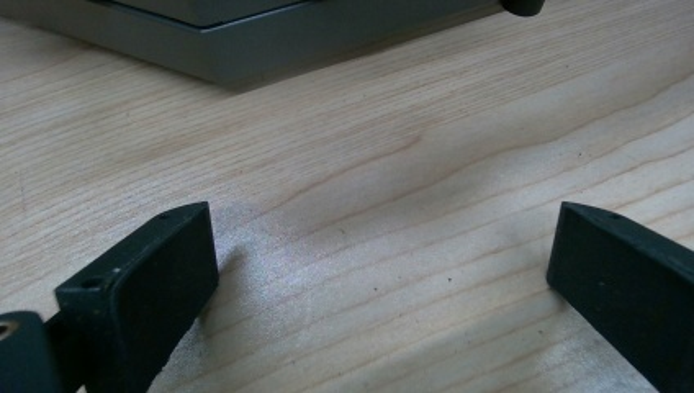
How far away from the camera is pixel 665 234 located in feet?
0.337

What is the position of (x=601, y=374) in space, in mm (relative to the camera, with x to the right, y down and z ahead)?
(63, 44, 87)

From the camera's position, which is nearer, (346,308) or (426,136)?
(346,308)

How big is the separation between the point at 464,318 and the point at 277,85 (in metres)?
0.098

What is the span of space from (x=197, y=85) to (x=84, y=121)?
0.040 meters

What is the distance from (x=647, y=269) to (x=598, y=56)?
0.358ft

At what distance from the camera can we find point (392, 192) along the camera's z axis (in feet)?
0.359

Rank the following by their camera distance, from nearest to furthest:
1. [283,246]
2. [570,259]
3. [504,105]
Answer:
[570,259] < [283,246] < [504,105]

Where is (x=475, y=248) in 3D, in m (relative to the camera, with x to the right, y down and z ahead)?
(0.037, 0.015, 0.101)

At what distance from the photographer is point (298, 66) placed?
13.3 cm

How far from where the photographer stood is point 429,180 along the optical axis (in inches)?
4.37

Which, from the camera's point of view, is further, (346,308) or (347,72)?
(347,72)

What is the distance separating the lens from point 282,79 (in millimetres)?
130

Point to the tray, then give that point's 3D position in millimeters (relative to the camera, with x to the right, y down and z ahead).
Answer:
[247, 49], at (-30, -45, 107)

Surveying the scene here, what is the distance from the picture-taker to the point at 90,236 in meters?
0.103

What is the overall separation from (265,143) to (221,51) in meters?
0.030

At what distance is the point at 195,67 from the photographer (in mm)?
113

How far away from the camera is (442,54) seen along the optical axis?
136 millimetres
